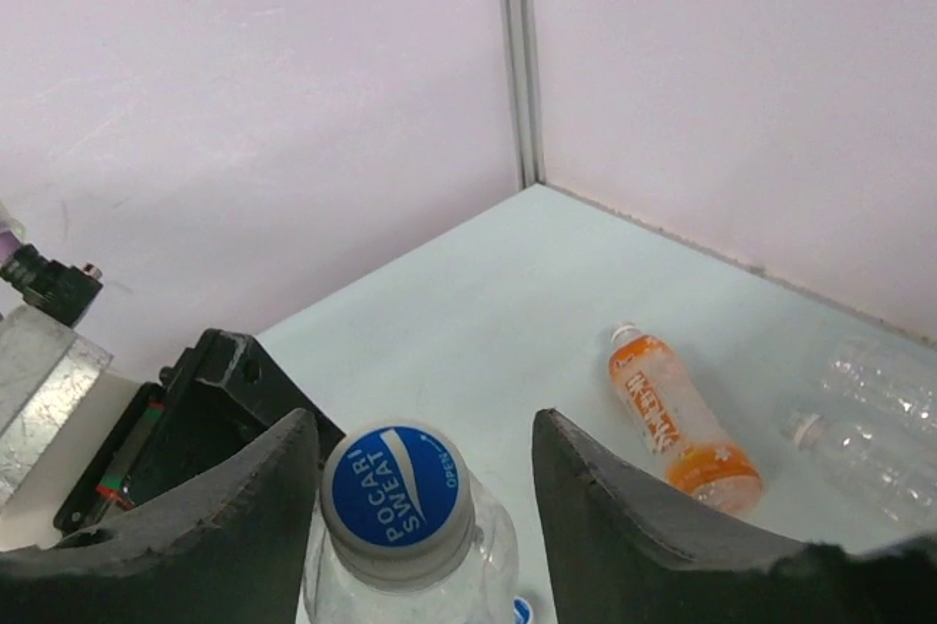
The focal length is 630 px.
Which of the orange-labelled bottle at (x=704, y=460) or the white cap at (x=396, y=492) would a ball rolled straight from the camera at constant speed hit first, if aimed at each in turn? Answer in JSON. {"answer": "the white cap"}
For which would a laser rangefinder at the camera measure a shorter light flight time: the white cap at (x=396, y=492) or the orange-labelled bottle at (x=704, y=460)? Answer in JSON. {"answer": "the white cap"}
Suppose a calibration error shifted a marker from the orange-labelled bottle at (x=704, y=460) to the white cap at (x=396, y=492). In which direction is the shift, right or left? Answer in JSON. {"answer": "left"}
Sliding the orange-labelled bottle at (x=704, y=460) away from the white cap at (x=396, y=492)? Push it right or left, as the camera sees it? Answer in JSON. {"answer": "right"}
